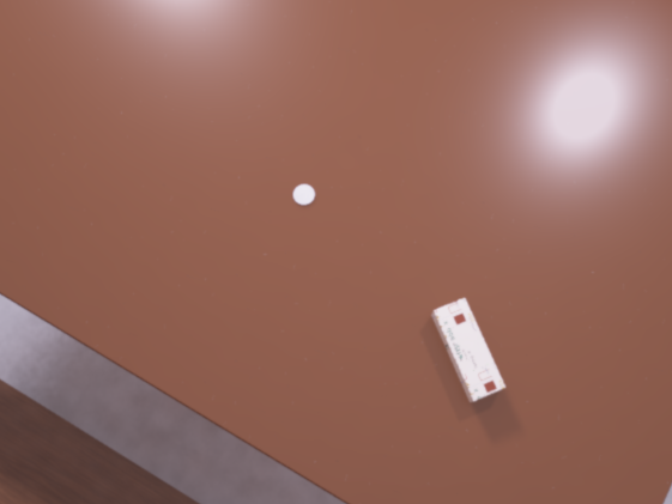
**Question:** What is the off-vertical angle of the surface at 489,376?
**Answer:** 90 degrees.

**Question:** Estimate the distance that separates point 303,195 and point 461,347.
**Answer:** 25.2 centimeters.

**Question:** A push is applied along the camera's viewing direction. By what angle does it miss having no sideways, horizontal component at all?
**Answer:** 16 degrees.

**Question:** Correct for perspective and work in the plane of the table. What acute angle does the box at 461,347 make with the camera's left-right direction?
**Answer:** 68 degrees.

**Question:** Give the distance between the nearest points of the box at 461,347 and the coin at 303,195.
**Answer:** 19.0 centimeters.

